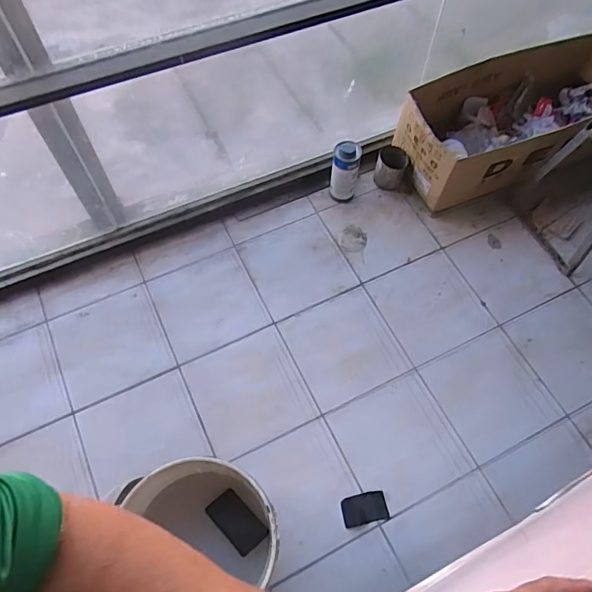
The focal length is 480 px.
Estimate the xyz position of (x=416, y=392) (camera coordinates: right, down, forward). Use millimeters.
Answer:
(337, 271, 1346)

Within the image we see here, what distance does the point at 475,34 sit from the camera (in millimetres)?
1498

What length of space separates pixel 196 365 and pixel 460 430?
0.76m

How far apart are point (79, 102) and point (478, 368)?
231.2cm

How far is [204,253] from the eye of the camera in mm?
1588

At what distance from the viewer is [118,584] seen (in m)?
0.27

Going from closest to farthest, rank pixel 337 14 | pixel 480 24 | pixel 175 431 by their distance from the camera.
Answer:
pixel 337 14
pixel 175 431
pixel 480 24

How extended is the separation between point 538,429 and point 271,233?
990 mm

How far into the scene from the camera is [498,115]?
5.585 feet

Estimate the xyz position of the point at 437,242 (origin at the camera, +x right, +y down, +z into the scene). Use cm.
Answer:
(46.8, -17.9, 159.1)

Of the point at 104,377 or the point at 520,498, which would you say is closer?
the point at 520,498

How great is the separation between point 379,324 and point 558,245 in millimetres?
666

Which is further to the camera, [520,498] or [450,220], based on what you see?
[450,220]

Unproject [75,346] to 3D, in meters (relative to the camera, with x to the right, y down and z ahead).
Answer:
(-0.678, 0.155, 1.477)

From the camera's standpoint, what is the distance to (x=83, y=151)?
1.30m

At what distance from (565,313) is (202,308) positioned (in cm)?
113.1

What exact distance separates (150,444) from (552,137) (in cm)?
147.2

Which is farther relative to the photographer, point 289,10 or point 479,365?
point 479,365

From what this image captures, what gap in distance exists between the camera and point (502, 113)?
67.22 inches

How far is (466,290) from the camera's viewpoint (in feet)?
5.00

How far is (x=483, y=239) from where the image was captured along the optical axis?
5.297 ft

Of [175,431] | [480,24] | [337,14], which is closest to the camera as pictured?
[337,14]

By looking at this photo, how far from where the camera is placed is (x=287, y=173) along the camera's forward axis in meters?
1.66
